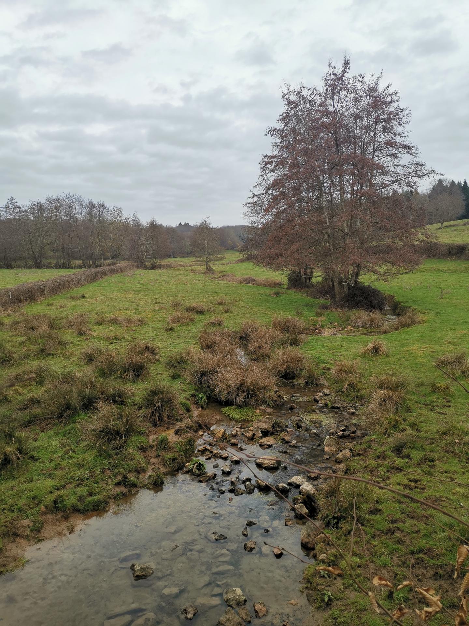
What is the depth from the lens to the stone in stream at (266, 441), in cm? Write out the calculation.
Opposite edges: (258, 444), (276, 441)
Physical size parallel to the image plane ≈ 36.7 cm
Size in the image = √((276 - 258)² + (444 - 441)²) = 18 px
Focal length ≈ 350 px
Depth = focal length · physical size / size in the image = 350 · 36.7 / 18 = 713.6 cm
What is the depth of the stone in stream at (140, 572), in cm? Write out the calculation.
Opposite edges: (130, 570), (154, 570)
Physical size parallel to the image plane ≈ 28.1 cm
Size in the image = 154 - 130 = 24 px
Depth = focal length · physical size / size in the image = 350 · 28.1 / 24 = 409.8 cm
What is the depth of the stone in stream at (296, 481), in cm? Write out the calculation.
Opposite edges: (287, 481), (305, 481)
Physical size parallel to the image plane ≈ 29.5 cm
Size in the image = 305 - 287 = 18 px
Depth = focal length · physical size / size in the image = 350 · 29.5 / 18 = 573.6 cm
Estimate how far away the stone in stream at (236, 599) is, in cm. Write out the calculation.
Opposite edges: (223, 597), (246, 597)
Physical size parallel to the image plane ≈ 25.6 cm
Size in the image = 246 - 223 = 23 px
Depth = focal length · physical size / size in the image = 350 · 25.6 / 23 = 389.6 cm
